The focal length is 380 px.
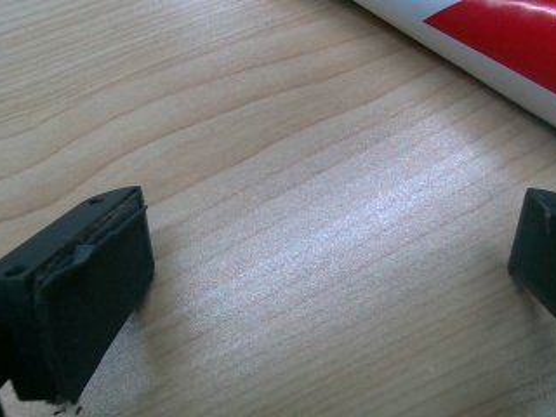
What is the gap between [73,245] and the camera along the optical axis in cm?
6.7

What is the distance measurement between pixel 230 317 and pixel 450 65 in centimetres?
10.7

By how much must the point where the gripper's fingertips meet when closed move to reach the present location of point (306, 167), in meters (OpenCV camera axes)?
(-0.010, -0.014, 0.001)

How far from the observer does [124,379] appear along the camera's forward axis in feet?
0.304

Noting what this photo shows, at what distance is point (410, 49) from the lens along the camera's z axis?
0.415 ft

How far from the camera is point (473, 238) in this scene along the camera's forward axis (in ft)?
0.330

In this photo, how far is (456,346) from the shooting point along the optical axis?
3.57 inches

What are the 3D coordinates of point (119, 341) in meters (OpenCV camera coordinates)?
(-0.039, 0.033, 0.096)

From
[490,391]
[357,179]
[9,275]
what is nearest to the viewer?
[9,275]

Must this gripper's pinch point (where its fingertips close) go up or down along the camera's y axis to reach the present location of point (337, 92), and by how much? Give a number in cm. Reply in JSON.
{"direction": "up", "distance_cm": 3.9}

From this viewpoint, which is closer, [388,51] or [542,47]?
[542,47]

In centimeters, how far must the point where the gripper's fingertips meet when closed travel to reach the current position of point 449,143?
4.0

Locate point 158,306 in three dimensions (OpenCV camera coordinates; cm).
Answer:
(-3.0, 2.5, 9.9)

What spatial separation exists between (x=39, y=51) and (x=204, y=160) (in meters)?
0.073

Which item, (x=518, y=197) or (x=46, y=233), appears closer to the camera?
(x=46, y=233)

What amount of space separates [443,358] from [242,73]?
10.3cm

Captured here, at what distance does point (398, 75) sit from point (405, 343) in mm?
84

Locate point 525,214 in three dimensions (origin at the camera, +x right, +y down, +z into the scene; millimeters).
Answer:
(52, 1, 74)

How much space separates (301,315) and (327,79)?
0.076 meters

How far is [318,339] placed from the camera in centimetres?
9.3

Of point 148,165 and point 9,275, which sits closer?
point 9,275

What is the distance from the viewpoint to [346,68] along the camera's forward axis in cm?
12.4

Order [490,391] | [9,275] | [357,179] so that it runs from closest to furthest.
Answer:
[9,275] < [490,391] < [357,179]

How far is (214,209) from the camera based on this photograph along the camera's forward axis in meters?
0.108

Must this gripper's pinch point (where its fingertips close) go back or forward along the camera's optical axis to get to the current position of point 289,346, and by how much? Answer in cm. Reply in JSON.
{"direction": "back", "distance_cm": 1.7}

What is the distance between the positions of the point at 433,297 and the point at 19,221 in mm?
114

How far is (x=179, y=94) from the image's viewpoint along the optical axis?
0.123 m
